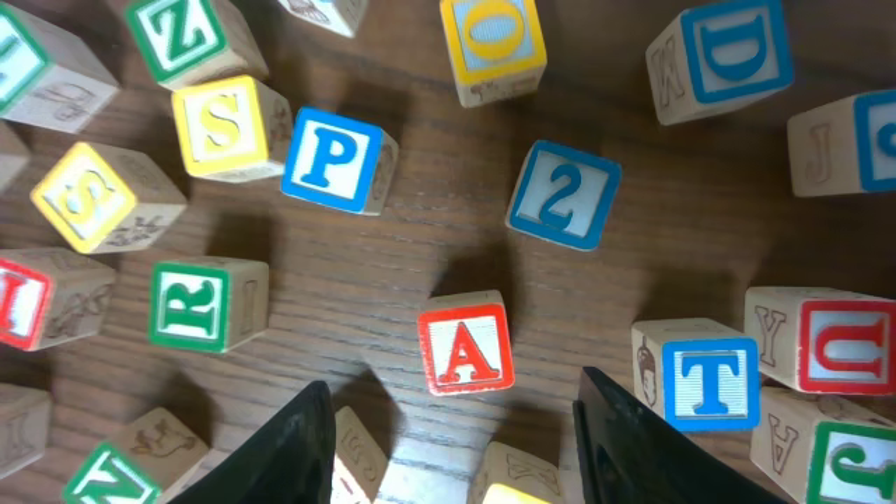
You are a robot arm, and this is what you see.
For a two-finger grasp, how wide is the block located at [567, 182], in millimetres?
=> 30 millimetres
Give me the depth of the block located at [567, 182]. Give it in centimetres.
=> 14.6 centimetres
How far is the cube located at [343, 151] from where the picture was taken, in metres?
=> 0.152 metres
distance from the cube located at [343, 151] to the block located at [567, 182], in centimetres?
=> 7.4 centimetres
